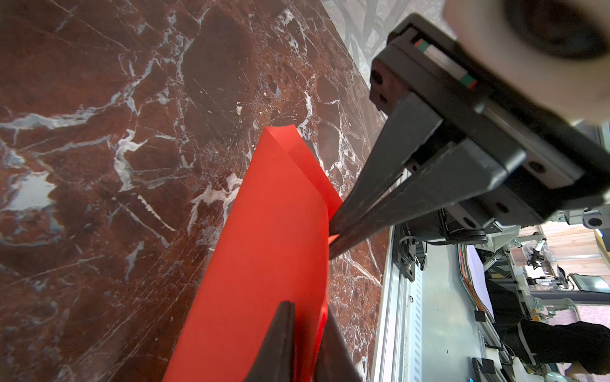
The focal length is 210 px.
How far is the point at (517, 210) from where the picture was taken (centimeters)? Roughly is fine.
I'd estimate 10 centimeters.
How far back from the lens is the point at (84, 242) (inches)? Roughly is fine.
That's 5 inches.
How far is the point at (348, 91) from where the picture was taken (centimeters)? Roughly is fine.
Close to 45 centimeters.
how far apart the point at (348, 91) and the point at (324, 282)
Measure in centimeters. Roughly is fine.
Approximately 43 centimeters.
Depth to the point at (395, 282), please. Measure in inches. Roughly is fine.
The camera is 14 inches from the point at (395, 282).
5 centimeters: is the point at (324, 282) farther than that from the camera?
Yes.
